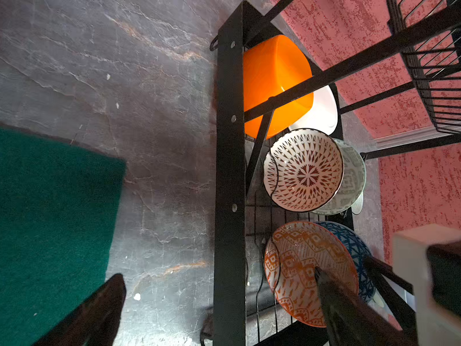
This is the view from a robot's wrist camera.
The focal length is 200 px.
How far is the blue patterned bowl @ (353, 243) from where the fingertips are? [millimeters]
242 millimeters
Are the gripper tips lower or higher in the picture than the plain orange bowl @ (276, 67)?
Lower
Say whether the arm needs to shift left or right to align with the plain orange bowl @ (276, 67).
Right
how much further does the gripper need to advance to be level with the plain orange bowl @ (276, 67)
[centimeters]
17.9 centimeters
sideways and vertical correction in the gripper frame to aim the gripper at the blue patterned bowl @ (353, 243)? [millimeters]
Right: 177 millimeters, down: 106 millimeters
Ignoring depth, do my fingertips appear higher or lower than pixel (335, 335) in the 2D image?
Higher
